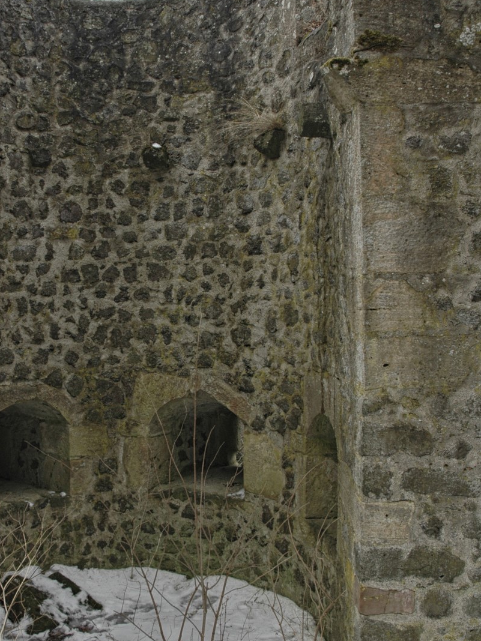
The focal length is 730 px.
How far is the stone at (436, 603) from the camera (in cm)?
346.0
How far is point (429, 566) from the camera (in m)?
3.40
